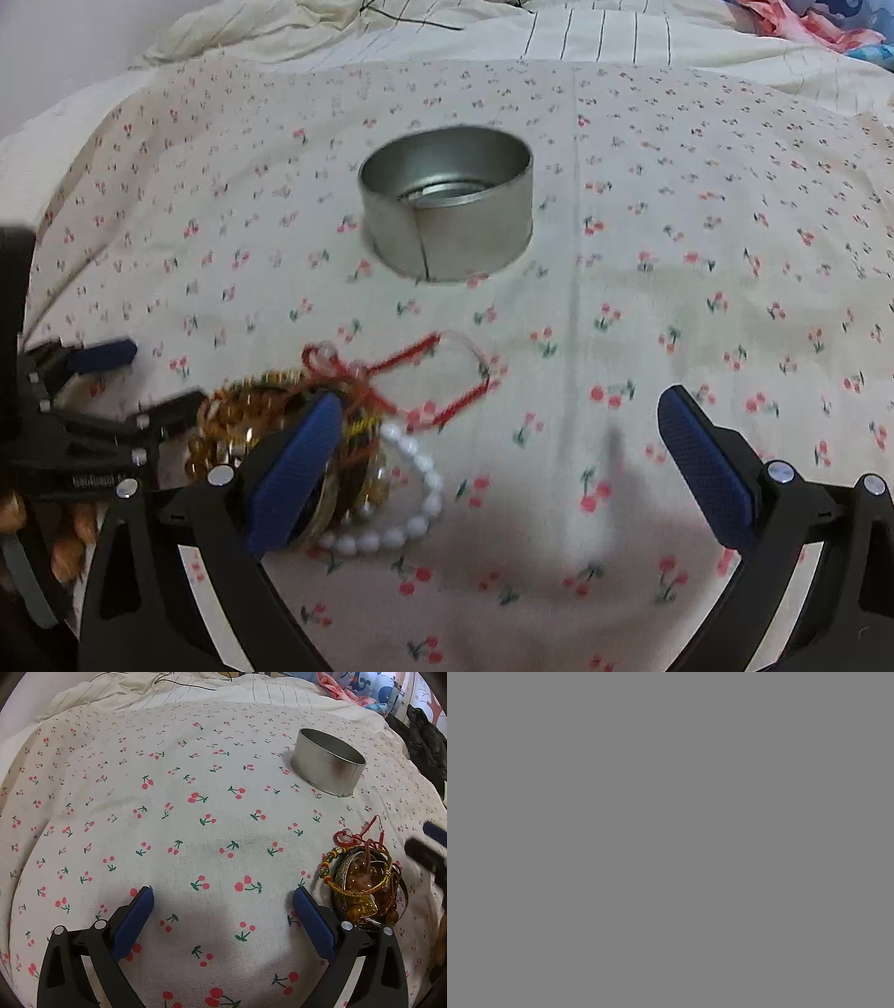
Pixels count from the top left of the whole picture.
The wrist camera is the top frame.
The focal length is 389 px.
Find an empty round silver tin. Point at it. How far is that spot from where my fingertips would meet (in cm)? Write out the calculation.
Where the fingertips would meet: pixel (501, 392), depth ≈ 12.9 cm
Empty round silver tin: pixel (447, 203), depth ≈ 17.4 cm
Forward = object depth − fingertip depth = 17.4 − 12.9 = 4.5 cm
Right of the fingertips ≈ -2.4 cm
Down from the fingertips ≈ -7.4 cm
Total distance = √(forward² + right² + down²) = √(4.5² + (-2.4)² + (-7.4)²) = 9.0 cm
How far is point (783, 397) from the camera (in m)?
0.144
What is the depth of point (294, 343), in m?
0.176
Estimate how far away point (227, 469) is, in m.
0.062
